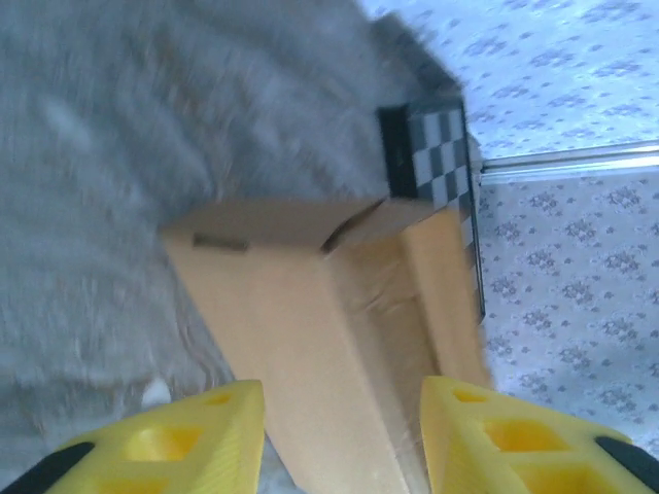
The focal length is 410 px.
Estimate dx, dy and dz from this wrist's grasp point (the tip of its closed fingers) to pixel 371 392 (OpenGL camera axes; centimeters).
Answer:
(1.7, -3.6, -10.6)

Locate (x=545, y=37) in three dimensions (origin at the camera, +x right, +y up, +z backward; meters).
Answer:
(0.242, 0.241, -0.459)

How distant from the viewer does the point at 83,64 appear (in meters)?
0.237

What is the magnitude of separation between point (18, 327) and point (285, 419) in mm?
182

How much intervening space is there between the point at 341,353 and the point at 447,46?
45.5 cm

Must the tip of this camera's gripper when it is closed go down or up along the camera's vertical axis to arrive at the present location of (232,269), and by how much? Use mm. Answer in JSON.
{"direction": "up", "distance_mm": 23}

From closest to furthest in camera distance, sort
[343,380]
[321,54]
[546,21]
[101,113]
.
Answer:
[343,380]
[101,113]
[321,54]
[546,21]

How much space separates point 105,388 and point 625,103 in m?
0.690

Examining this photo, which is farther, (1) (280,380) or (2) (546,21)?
(2) (546,21)

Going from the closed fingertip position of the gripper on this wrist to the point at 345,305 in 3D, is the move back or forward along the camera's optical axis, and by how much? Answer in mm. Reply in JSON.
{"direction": "forward", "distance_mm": 84}

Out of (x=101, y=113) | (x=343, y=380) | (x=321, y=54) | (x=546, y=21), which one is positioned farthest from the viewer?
(x=546, y=21)

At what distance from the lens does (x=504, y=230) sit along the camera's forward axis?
2.684 ft

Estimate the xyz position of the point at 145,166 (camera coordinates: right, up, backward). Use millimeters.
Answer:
(-126, 54, -267)

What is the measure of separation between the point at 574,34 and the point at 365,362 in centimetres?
46.6

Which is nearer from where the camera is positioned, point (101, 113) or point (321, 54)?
point (101, 113)

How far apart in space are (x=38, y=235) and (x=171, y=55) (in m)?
0.149

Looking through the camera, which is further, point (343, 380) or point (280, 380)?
point (280, 380)

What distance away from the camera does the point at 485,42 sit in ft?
1.590

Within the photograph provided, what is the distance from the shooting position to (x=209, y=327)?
306mm

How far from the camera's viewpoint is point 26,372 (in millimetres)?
218

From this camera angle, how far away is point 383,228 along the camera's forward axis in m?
0.177

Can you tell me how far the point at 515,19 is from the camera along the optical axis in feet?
1.442

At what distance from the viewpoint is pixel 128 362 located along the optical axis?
261 millimetres

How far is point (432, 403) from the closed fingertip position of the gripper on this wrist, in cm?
2.2

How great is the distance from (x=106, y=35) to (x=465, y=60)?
43.4 centimetres

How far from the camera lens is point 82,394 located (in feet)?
0.787

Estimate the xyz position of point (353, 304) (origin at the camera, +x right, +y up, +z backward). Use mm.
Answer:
(8, -25, -179)
